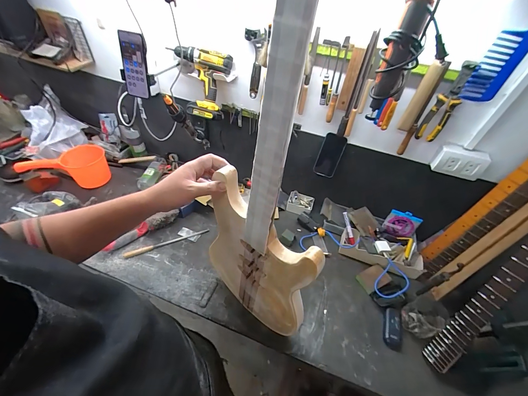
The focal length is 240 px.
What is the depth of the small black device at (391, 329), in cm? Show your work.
Edge pixels: (392, 307), (392, 350)
Real size across the view ≈ 12.7 cm
Apparent size = 350 - 307 = 43 px
Distance from the camera = focal length · real size / apparent size = 240 · 12.7 / 43 = 70.9 cm
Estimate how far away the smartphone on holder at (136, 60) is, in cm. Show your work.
Edge pixels: (129, 31), (138, 97)
Real size across the view ≈ 18.9 cm
Apparent size = √((138 - 129)² + (97 - 31)²) = 67 px
Distance from the camera = focal length · real size / apparent size = 240 · 18.9 / 67 = 67.7 cm
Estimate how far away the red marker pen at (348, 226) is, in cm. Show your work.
Edge pixels: (343, 212), (352, 245)
Real size across the view ≈ 12.9 cm
Apparent size = √((352 - 343)² + (245 - 212)²) = 34 px
Distance from the camera = focal length · real size / apparent size = 240 · 12.9 / 34 = 91.1 cm
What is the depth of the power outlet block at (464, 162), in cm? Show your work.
Edge pixels: (435, 154), (487, 168)
Real size across the view ≈ 15.9 cm
Apparent size = √((487 - 435)² + (168 - 154)²) = 54 px
Distance from the camera = focal length · real size / apparent size = 240 · 15.9 / 54 = 70.7 cm
